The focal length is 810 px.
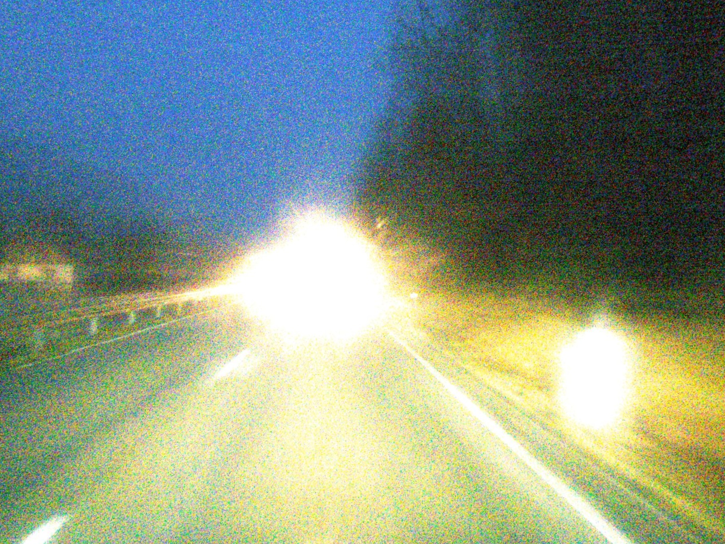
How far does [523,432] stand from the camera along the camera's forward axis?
8327 mm

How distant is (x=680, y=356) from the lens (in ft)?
31.9

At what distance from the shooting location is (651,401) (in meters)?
8.68

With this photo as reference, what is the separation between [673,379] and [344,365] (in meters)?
6.23

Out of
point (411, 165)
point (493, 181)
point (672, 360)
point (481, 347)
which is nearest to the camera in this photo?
point (672, 360)

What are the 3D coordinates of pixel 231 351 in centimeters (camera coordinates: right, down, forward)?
(-261, 151, 1611)

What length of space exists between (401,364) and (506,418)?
581cm

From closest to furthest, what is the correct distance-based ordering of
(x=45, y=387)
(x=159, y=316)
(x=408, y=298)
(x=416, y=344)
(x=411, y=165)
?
(x=45, y=387) → (x=416, y=344) → (x=159, y=316) → (x=408, y=298) → (x=411, y=165)

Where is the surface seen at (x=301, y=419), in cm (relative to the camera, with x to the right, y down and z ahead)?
(-65, 152, 869)

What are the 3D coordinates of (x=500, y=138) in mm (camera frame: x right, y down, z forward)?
(5227, -4825, 30799)

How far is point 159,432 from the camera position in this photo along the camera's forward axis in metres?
7.75

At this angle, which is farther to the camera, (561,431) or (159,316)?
(159,316)

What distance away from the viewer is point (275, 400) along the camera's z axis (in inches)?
403

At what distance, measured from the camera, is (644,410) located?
8678 millimetres

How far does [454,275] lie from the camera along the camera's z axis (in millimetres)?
41869

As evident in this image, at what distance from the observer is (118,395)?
33.7 feet

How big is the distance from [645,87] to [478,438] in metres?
10.4

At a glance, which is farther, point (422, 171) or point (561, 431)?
point (422, 171)

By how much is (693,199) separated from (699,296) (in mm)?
3173

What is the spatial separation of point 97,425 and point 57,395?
7.54 ft

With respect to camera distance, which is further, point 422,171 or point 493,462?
point 422,171

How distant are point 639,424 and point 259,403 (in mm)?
4397

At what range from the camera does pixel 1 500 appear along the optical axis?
5499mm
